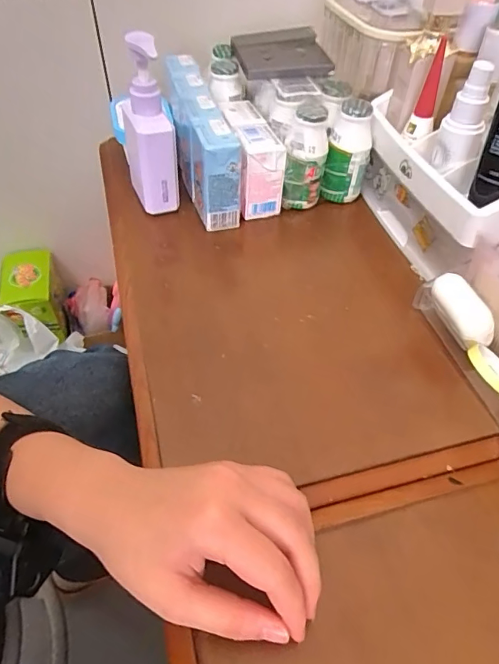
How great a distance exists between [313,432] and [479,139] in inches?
10.44

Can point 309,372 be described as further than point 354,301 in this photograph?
No

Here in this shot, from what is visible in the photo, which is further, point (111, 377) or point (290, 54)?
point (290, 54)

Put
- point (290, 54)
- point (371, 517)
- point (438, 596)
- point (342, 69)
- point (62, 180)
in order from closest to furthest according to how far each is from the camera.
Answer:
point (438, 596) → point (371, 517) → point (290, 54) → point (342, 69) → point (62, 180)

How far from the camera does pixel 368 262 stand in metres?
0.446

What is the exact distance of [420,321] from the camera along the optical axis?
0.391 metres

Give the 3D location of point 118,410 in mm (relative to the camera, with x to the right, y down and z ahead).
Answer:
(-101, 61, 367)

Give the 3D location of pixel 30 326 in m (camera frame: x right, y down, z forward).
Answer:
(-0.344, -0.009, 0.742)

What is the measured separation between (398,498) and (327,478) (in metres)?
0.045

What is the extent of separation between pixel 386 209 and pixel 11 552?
0.425 metres

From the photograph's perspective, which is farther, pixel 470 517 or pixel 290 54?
pixel 290 54

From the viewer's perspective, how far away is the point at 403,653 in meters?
0.238

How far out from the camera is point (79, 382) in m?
0.376

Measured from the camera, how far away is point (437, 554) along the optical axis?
0.269 metres

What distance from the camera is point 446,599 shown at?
25.5 cm

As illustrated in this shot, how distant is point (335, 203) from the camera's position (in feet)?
1.631

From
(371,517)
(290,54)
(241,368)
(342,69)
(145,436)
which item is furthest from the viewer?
(342,69)

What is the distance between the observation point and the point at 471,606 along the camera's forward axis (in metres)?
0.254

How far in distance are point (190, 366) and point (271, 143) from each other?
0.223 meters

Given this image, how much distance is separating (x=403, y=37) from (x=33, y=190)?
63.7 centimetres

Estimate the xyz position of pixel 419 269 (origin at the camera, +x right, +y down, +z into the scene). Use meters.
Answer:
(0.155, -0.057, 0.431)

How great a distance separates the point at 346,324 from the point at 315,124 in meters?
0.184

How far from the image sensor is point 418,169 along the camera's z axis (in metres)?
0.402
